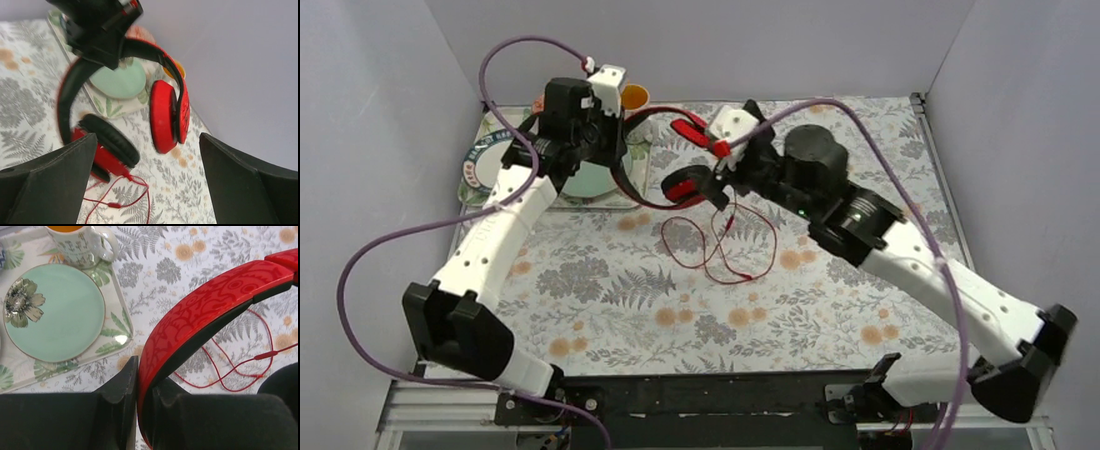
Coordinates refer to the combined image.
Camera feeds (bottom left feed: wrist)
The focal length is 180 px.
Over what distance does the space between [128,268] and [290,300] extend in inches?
15.33

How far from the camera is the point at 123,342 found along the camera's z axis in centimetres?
39.3

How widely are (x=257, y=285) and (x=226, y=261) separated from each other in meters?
0.413

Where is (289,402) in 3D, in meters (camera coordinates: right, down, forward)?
(0.113, 0.049, 0.142)

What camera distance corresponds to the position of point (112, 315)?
15.55 inches

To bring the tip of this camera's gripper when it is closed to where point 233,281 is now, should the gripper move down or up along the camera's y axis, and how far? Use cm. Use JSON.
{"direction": "up", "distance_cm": 4.4}

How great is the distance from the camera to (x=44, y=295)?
376 mm

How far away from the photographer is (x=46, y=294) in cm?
37.6

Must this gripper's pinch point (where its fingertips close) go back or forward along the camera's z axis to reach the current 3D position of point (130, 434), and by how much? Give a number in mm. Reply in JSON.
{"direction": "back", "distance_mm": 67}

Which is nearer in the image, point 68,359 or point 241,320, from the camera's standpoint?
point 68,359

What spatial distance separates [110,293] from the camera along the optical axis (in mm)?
398

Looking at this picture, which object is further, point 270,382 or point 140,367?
point 270,382

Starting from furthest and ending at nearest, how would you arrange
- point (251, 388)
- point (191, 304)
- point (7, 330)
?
point (251, 388), point (7, 330), point (191, 304)

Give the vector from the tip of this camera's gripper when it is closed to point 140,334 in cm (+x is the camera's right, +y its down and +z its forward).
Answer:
(-0.9, -2.8, 25.1)

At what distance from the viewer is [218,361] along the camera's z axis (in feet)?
1.335

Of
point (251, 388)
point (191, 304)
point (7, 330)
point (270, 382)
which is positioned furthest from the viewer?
point (251, 388)

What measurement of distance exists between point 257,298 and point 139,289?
352 mm

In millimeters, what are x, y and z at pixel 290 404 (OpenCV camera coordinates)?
(113, 50, 141)

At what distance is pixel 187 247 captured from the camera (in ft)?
1.388

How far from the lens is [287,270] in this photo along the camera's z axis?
0.075m

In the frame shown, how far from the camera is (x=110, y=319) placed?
0.394 m

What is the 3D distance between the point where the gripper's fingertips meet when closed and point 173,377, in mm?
264

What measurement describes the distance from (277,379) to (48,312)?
1.288ft

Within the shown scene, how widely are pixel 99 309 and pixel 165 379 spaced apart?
308 mm

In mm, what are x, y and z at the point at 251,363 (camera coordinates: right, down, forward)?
(241, 53, 412)

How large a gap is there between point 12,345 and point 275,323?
0.584 metres

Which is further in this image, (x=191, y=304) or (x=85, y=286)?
(x=85, y=286)
